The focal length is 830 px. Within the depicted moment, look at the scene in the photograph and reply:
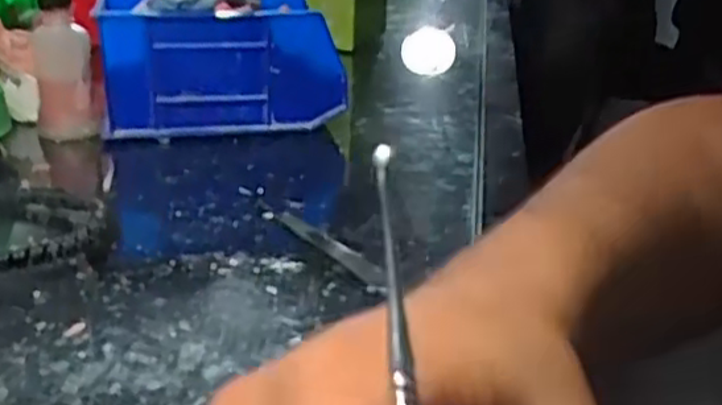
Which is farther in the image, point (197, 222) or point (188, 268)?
point (197, 222)

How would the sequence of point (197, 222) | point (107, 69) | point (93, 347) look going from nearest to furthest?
point (93, 347)
point (197, 222)
point (107, 69)

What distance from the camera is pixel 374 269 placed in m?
0.411

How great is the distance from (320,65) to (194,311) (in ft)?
0.847

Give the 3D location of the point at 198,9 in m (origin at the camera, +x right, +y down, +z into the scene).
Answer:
(-0.112, -0.133, 0.571)

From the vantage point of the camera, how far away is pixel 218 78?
0.575 meters

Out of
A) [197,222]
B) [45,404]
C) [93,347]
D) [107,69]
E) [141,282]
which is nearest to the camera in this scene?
[45,404]

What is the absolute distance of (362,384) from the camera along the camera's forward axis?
5.19 inches

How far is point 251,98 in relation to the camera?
584 millimetres

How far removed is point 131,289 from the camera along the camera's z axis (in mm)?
390

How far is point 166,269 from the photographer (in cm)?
40.8

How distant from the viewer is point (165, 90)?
566 millimetres

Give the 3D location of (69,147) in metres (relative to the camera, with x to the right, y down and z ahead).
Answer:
(-0.200, -0.038, 0.568)

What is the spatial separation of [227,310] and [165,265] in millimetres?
53

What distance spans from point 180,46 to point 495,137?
23.0 centimetres

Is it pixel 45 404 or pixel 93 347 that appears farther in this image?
pixel 93 347

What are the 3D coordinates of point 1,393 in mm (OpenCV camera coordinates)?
(-138, 73, 317)

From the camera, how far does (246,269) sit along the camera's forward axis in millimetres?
410

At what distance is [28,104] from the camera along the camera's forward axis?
58.8cm

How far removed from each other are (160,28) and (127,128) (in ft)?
0.236

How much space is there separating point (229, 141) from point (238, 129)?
1.1cm

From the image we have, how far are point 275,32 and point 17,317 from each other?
282mm

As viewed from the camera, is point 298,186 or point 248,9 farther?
point 248,9
